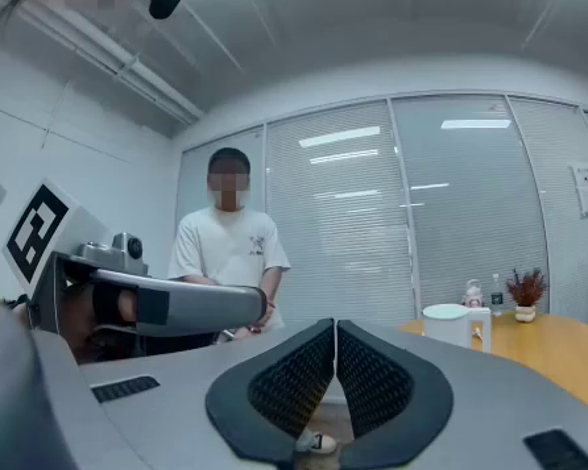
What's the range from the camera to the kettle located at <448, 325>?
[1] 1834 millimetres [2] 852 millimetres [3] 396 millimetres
3
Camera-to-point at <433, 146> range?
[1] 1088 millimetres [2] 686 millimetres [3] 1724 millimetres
1
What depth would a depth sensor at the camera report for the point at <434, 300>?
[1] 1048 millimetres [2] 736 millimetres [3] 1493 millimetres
1
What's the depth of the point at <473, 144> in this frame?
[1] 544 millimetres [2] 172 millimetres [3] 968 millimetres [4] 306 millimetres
3
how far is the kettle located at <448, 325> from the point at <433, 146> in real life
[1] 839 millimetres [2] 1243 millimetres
2
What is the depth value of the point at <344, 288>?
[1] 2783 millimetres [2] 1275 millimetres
2
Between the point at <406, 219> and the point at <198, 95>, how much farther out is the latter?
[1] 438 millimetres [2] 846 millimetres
2
